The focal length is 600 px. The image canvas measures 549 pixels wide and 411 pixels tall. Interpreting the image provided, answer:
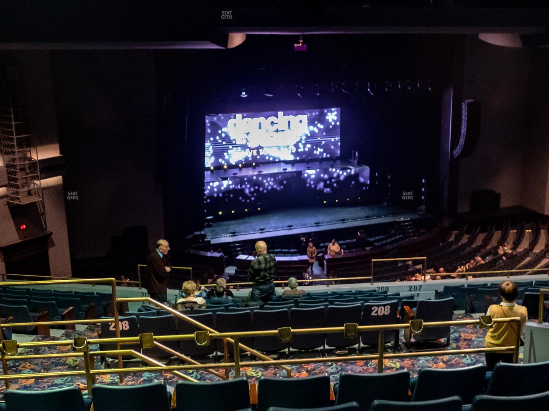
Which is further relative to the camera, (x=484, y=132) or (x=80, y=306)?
(x=484, y=132)

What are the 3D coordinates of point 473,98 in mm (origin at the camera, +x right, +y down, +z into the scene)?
(7257, -3893, 21411)

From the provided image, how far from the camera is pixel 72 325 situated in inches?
354

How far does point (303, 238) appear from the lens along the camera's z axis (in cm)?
1917

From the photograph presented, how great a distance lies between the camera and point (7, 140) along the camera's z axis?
15.3 m

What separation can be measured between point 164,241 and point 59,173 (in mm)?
9103

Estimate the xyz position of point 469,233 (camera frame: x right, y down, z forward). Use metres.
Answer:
(6.93, 0.99, 20.95)

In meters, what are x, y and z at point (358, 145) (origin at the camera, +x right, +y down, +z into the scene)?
(3.17, -2.28, 22.47)

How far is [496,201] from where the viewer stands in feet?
72.0

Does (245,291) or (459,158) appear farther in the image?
(459,158)

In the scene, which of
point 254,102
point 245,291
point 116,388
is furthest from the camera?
point 254,102

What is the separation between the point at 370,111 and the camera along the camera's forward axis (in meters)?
22.1

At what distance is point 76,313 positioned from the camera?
951 cm

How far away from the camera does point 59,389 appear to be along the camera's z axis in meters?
4.38

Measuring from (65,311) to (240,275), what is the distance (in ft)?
28.9

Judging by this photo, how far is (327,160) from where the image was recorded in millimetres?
22387

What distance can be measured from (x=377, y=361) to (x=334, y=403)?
6.57ft

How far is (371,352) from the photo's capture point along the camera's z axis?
7027mm

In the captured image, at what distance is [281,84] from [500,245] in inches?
334

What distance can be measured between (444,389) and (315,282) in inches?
477

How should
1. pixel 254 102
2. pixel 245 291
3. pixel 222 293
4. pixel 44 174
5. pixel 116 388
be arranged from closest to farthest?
pixel 116 388
pixel 222 293
pixel 245 291
pixel 44 174
pixel 254 102

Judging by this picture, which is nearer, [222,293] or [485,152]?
[222,293]

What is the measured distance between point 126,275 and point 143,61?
6467 millimetres
